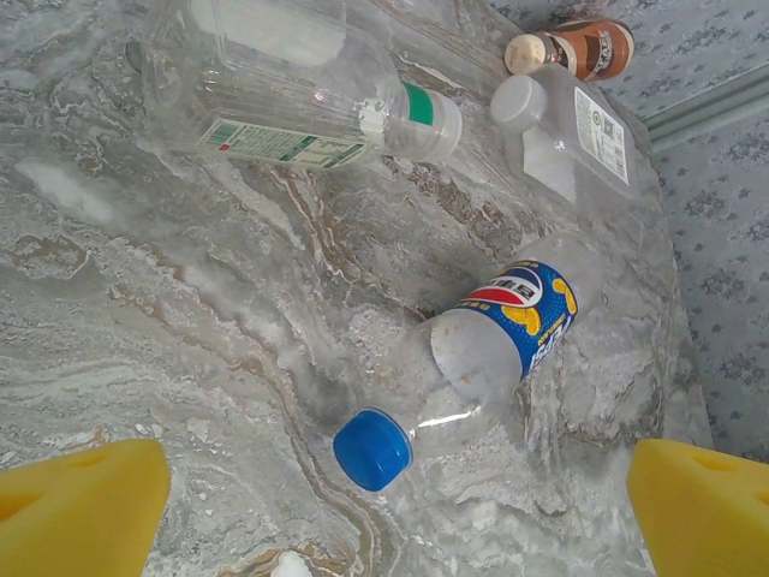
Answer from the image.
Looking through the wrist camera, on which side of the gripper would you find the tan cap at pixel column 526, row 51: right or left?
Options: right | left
right

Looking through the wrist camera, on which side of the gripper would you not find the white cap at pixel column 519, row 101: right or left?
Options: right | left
left

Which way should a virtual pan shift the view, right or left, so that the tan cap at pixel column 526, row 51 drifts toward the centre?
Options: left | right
right

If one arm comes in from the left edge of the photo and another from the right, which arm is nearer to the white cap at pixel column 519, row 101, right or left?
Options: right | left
right

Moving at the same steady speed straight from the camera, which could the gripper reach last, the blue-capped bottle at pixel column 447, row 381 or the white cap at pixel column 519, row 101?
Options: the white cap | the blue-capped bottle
the white cap

